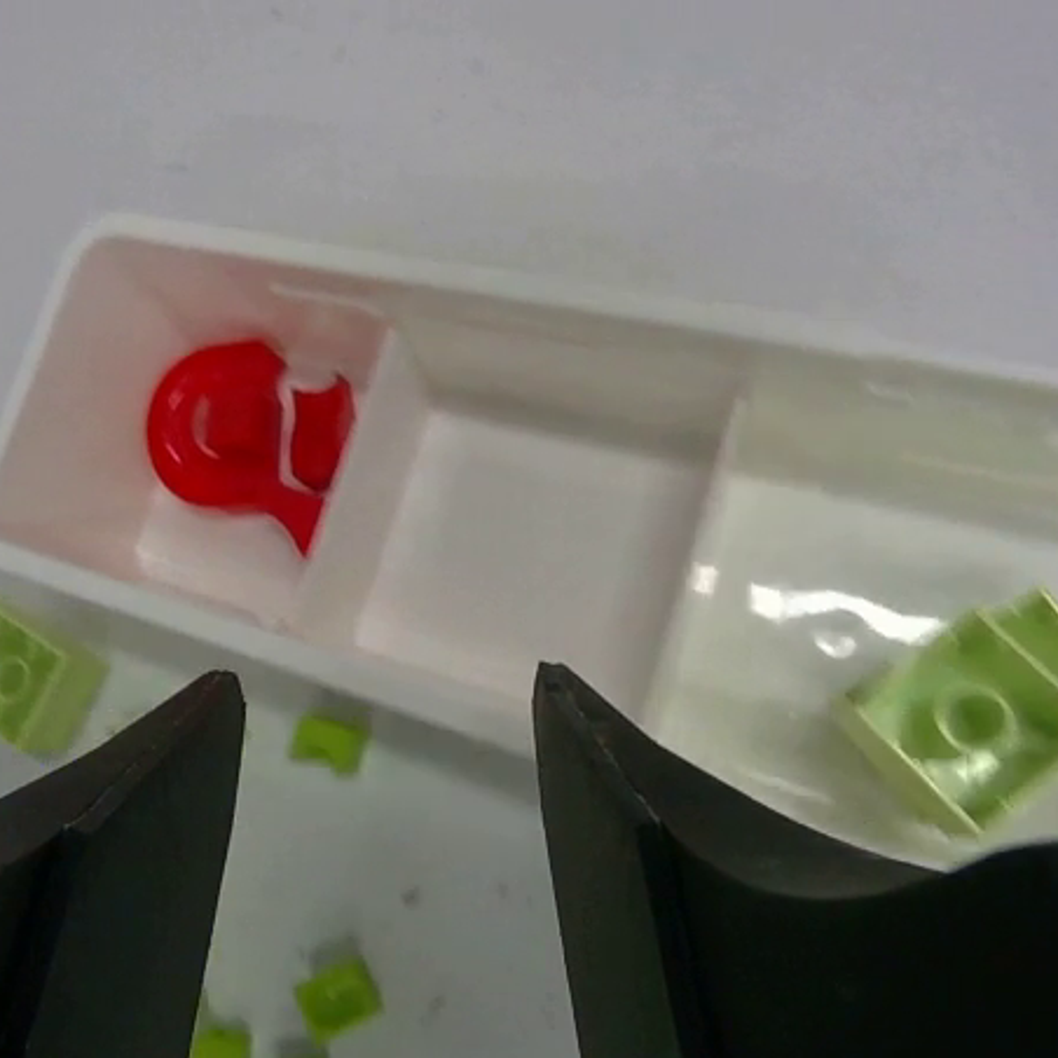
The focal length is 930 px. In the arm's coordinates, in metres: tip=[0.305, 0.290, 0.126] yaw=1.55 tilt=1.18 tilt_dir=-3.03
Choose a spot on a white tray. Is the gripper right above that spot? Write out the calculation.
White tray: pixel (602, 317)
Going straight down, the gripper lands at: (457, 716)
Offset right in the image ≈ 0.035 m
Offset up in the image ≈ 0.082 m
Image right, in the arm's axes = (cos(yaw), sin(yaw)) = (cos(1.55), sin(1.55)) = (0.021, 1.000)
Image up, in the arm's axes = (-sin(yaw), cos(yaw)) = (-1.000, 0.021)
Move = offset right * image right + offset up * image up = 0.035 * (0.021, 1.000) + 0.082 * (-1.000, 0.021) = (-0.081, 0.037) m
Target = tip + move = (0.305, 0.290) + (-0.081, 0.037) = (0.224, 0.327) m
Distance to move = sqrt((-0.081)^2 + 0.037^2) = 0.089 m
Lined up (within 0.02 m)? 0.089 >= 0.02, so no
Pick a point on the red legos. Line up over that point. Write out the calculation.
Red legos: pixel (232, 431)
Going straight down, the gripper lands at: (457, 716)
Offset right in the image ≈ -0.074 m
Offset up in the image ≈ 0.088 m
Image right, in the arm's axes = (cos(yaw), sin(yaw)) = (cos(1.55), sin(1.55)) = (0.021, 1.000)
Image up, in the arm's axes = (-sin(yaw), cos(yaw)) = (-1.000, 0.021)
Move = offset right * image right + offset up * image up = -0.074 * (0.021, 1.000) + 0.088 * (-1.000, 0.021) = (-0.090, -0.072) m
Target = tip + move = (0.305, 0.290) + (-0.090, -0.072) = (0.215, 0.218) m
Distance to move = sqrt((-0.090)^2 + (-0.072)^2) = 0.115 m
Lined up before the move (within 0.02 m)? 0.115 >= 0.02, so no
